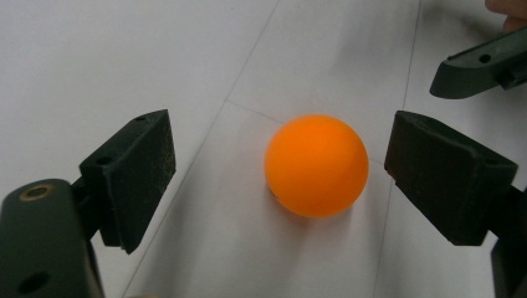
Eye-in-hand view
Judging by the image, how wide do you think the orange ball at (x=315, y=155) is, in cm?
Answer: The orange ball at (x=315, y=155): about 3.6 centimetres.
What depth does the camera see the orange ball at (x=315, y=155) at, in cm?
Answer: It's roughly 9.0 centimetres from the lens.
